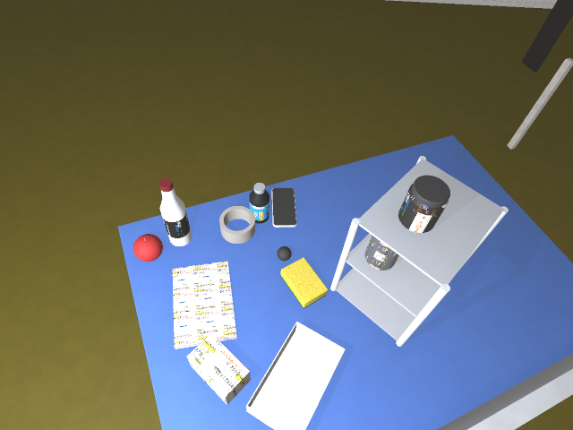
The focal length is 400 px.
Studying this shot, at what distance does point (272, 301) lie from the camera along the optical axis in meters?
1.02

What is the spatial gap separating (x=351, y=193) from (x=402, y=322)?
1.427 feet

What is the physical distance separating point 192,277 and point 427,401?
0.64m

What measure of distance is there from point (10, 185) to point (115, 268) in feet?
2.50

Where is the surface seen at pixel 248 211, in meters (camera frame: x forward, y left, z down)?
(1.131, 0.107, -0.008)

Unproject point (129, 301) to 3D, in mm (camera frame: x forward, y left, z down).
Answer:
(1706, 660, 365)

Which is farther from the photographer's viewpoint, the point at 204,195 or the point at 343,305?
the point at 204,195

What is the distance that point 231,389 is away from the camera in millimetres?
823

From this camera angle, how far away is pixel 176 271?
3.426 feet

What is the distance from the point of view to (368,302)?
3.374ft

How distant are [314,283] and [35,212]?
1.58m

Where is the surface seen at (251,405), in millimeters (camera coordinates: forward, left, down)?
(866, 76, 414)

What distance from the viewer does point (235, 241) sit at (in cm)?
111.2

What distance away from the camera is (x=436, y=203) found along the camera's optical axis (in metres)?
0.72

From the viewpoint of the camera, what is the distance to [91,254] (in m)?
1.83

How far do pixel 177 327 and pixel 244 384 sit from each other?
211 millimetres

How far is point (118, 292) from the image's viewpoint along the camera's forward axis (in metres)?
1.73

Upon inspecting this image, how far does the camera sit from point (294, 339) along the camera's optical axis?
96.2 cm

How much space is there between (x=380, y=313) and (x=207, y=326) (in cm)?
43.3
